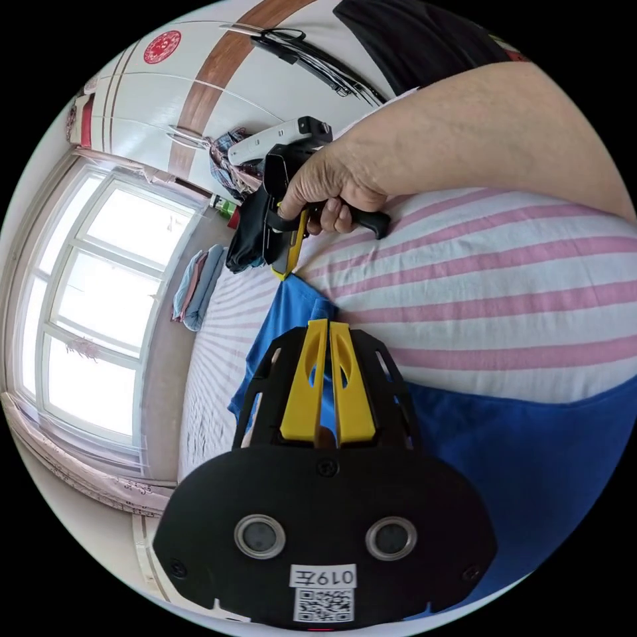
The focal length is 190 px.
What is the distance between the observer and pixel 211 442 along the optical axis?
0.646 m

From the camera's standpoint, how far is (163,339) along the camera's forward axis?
1722mm

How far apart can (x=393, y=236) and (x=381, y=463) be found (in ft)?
0.914

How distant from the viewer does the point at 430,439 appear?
0.479ft

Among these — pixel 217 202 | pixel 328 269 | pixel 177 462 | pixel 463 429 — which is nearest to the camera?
pixel 463 429

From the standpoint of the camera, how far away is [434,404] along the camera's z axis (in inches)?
6.18

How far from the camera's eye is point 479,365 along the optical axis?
0.444 feet

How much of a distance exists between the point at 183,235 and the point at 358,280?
282.1 centimetres

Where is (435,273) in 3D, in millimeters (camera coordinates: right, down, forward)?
(135, -58, 190)

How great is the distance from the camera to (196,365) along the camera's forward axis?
4.156 ft

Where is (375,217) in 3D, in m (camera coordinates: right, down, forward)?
(0.080, -0.153, 0.241)

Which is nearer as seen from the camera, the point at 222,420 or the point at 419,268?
the point at 419,268

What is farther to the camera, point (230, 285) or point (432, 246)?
point (230, 285)

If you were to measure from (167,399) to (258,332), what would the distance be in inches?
85.11

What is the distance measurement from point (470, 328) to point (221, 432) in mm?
784

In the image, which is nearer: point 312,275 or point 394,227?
point 394,227

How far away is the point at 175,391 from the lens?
1.728m

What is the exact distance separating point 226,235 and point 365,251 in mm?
2632

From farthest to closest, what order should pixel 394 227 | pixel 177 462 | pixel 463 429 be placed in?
pixel 177 462, pixel 394 227, pixel 463 429

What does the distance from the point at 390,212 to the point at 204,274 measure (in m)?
1.692

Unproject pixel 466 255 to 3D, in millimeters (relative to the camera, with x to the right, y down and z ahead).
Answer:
(164, -75, 163)

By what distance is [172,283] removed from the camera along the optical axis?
181.6 centimetres

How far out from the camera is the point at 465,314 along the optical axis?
157 millimetres
